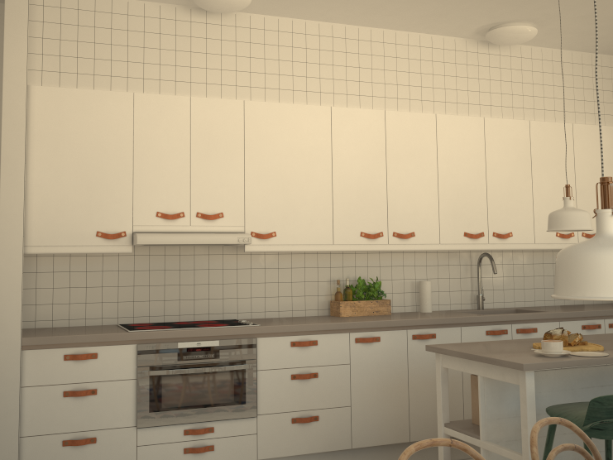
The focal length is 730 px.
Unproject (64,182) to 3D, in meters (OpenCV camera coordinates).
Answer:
(-1.38, -0.27, 4.19)

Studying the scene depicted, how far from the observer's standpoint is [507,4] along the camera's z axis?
179 inches

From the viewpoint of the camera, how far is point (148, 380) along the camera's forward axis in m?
4.08

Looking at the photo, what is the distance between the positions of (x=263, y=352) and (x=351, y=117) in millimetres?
1656

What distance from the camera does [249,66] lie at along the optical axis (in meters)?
4.64

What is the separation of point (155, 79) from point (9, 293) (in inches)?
59.7

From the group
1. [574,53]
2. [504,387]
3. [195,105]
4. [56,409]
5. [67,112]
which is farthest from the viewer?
[574,53]

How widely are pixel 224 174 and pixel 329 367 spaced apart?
1.35 meters

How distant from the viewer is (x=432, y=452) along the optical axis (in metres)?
4.79

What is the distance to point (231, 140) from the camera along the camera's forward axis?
4.56m

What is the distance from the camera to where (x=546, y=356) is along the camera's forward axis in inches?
130

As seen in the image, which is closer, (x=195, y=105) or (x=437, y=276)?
(x=195, y=105)

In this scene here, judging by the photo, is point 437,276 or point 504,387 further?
point 437,276

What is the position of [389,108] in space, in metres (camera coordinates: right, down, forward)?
(0.57, -0.83, 4.99)

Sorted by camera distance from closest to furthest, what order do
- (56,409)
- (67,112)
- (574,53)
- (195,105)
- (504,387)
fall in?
(504,387), (56,409), (67,112), (195,105), (574,53)

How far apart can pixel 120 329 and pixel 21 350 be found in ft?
1.83

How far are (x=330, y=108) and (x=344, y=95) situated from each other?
0.48ft

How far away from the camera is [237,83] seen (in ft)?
15.1

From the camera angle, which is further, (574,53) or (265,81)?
(574,53)

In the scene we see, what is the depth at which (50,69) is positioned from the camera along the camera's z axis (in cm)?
419

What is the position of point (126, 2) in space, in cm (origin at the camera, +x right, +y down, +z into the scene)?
(-109, -138, 437)

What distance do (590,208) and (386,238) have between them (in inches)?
69.4

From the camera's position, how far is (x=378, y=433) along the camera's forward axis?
459cm
